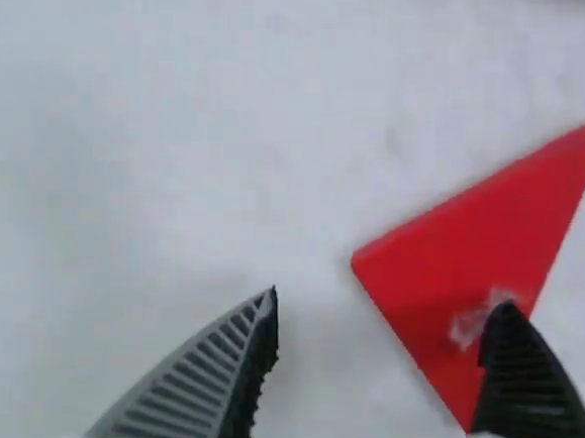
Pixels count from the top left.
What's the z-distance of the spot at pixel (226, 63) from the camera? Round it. Its depth is about 12 cm.
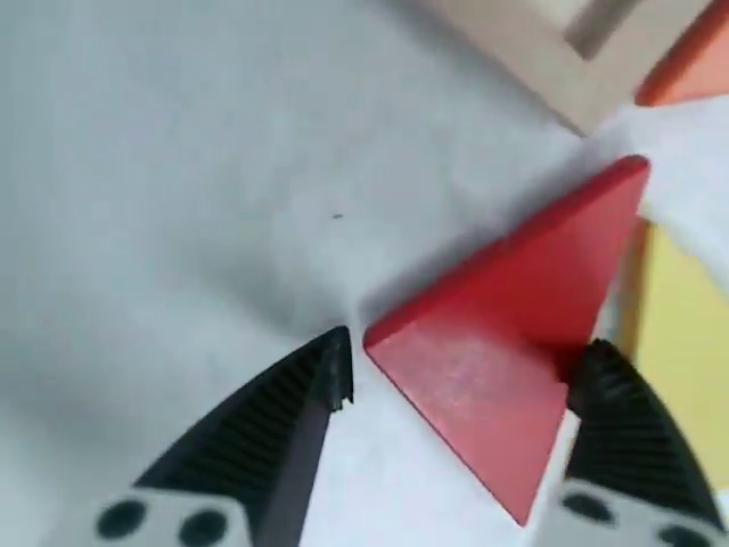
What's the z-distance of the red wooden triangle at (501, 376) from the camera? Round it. Its depth is about 11 cm.
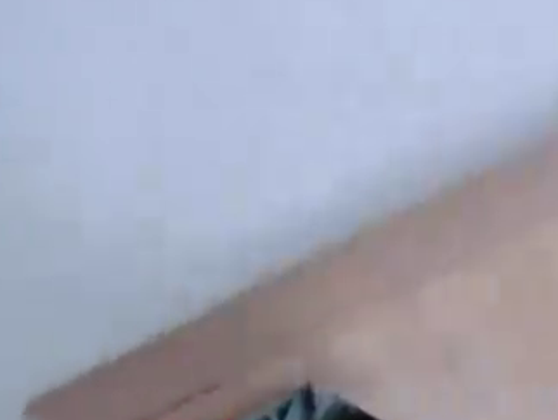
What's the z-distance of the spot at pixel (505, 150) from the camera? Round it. Its depth is about 12 cm.
